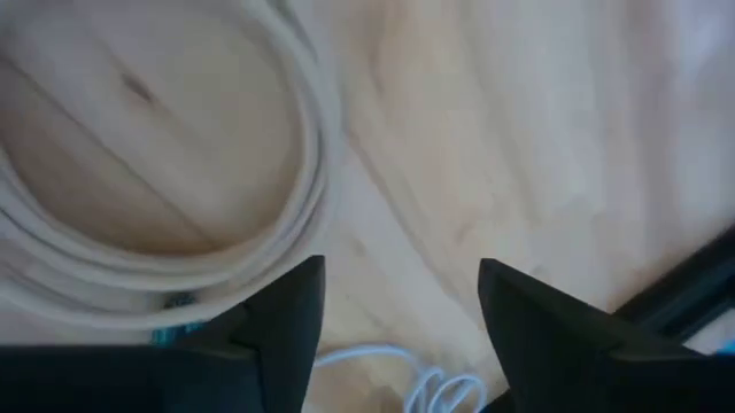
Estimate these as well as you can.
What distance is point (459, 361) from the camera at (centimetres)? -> 26.7
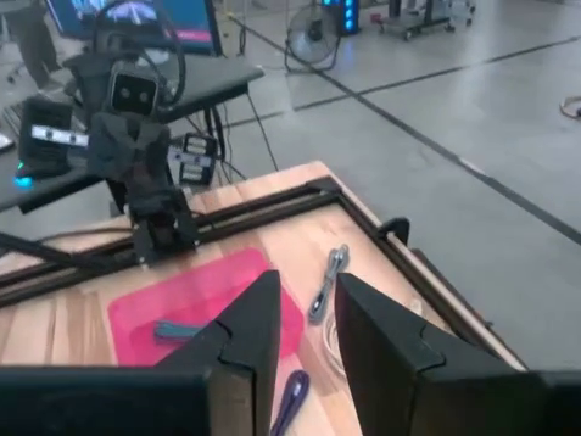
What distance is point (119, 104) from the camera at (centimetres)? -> 41.1
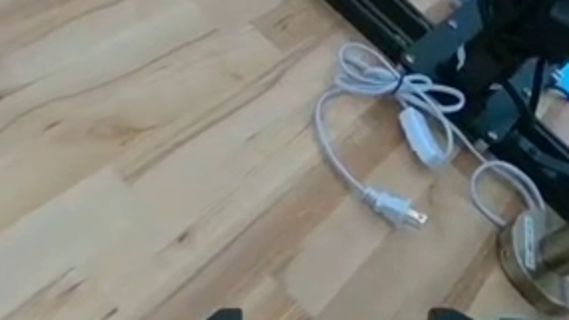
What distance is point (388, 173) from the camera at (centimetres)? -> 55.9
